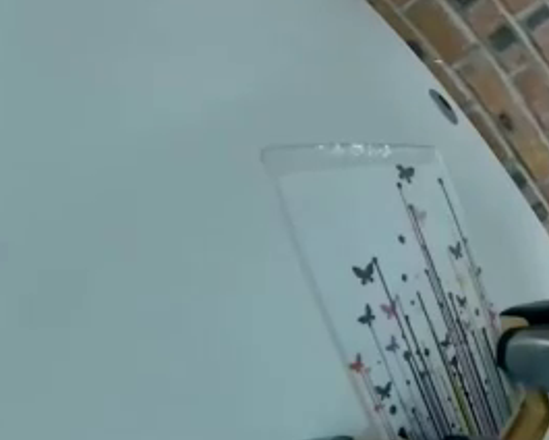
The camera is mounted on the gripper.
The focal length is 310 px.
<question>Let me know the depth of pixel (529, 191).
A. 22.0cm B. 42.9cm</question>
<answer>B.</answer>
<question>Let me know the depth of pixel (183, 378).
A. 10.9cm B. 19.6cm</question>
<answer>A.</answer>
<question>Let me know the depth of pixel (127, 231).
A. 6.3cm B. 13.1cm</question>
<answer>B.</answer>
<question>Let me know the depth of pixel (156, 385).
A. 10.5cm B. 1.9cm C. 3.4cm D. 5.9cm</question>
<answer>A.</answer>
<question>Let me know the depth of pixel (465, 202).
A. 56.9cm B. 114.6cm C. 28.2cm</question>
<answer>C.</answer>
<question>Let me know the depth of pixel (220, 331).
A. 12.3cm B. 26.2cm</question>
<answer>A.</answer>
